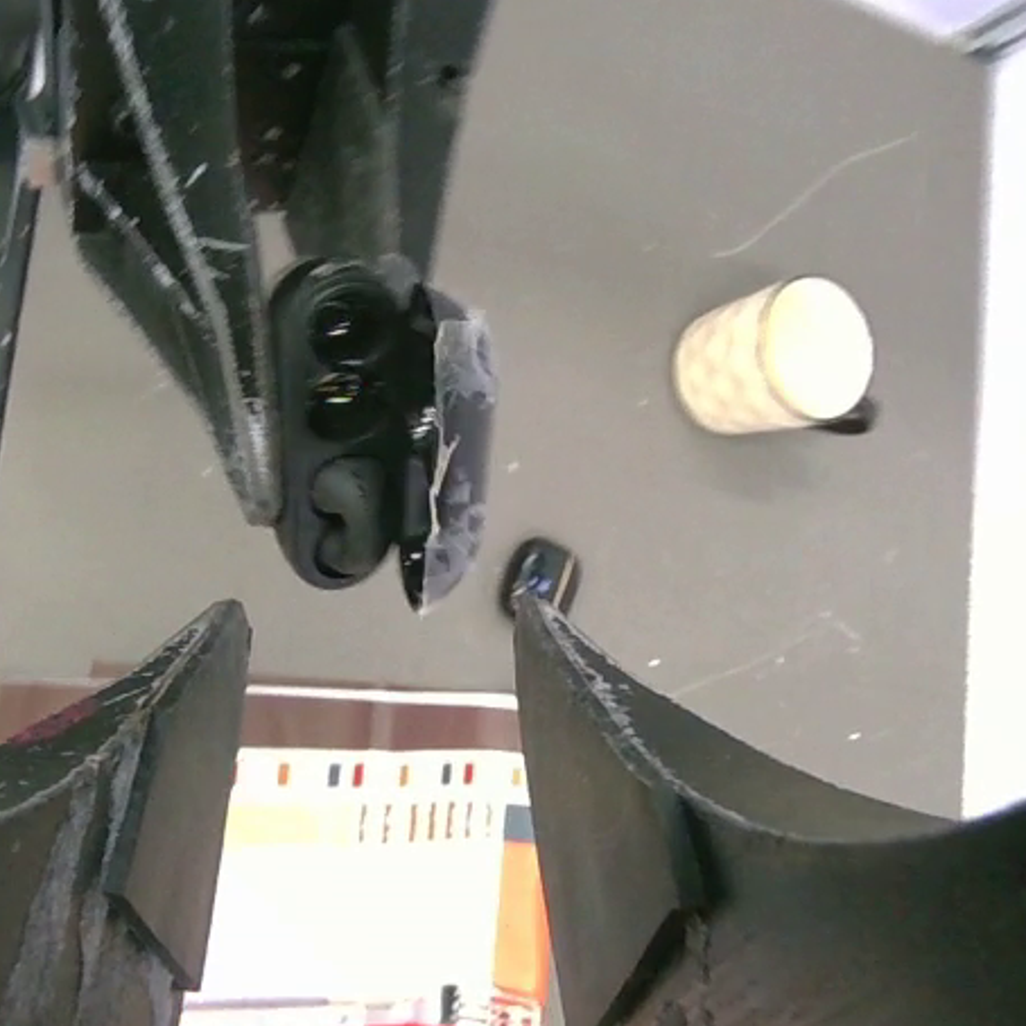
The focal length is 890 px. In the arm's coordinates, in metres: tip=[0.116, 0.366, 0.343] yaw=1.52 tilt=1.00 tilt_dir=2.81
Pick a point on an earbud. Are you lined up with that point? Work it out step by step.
Earbud: pixel (346, 491)
Going straight down, the gripper lands at: (129, 578)
Offset right in the picture ≈ 0.000 m
Offset up in the picture ≈ 0.022 m
Picture right, in the arm's axes = (cos(yaw), sin(yaw)) = (cos(1.52), sin(1.52)) = (0.051, 0.999)
Picture up, in the arm's axes = (-sin(yaw), cos(yaw)) = (-0.999, 0.051)
Move = offset right × picture right + offset up × picture up = 0.000 × (0.051, 0.999) + 0.022 × (-0.999, 0.051) = (-0.022, 0.001) m
Target = tip + move = (0.116, 0.366) + (-0.022, 0.001) = (0.094, 0.367) m
Length of the move = √((-0.022)² + 0.001²) = 0.022 m
Lined up (within 0.02 m)? 0.022 ≥ 0.02, so no
